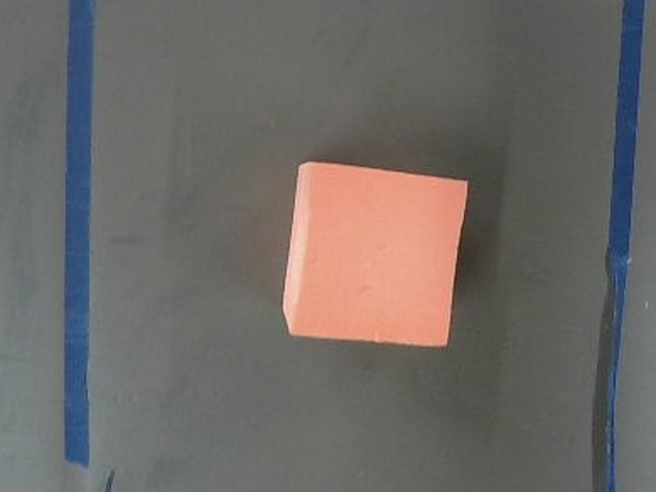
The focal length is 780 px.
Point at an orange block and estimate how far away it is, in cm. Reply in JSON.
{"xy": [373, 245], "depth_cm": 28.0}
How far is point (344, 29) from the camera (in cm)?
32.9
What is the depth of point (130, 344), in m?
0.333
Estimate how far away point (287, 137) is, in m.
0.331
